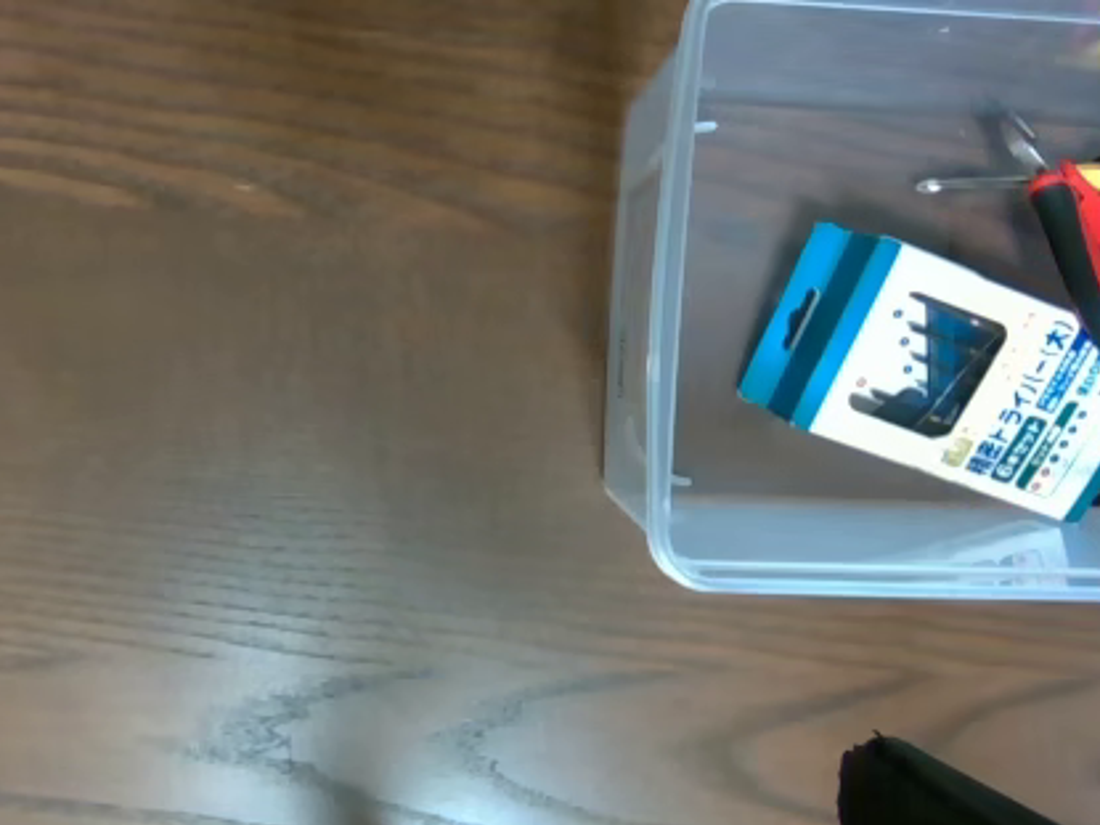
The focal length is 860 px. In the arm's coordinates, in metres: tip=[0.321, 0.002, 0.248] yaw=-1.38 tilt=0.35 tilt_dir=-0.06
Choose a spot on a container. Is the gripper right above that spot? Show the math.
Container: pixel (817, 104)
Spot straight below the gripper: (366, 489)
Gap right in the image ≈ 0.182 m
Gap up in the image ≈ 0.157 m
Image right, in the arm's axes = (cos(yaw), sin(yaw)) = (cos(-1.38), sin(-1.38)) = (0.190, -0.982)
Image up, in the arm's axes = (-sin(yaw), cos(yaw)) = (0.982, 0.190)
Move = gap right · image right + gap up · image up = 0.182 · (0.190, -0.982) + 0.157 · (0.982, 0.190) = (0.189, -0.149) m
New position = tip + move = (0.321, 0.002) + (0.189, -0.149) = (0.510, -0.147) m
Length of the move = √(0.189² + (-0.149)²) = 0.241 m
Lined up (within 0.02 m)? 0.241 ≥ 0.02, so no
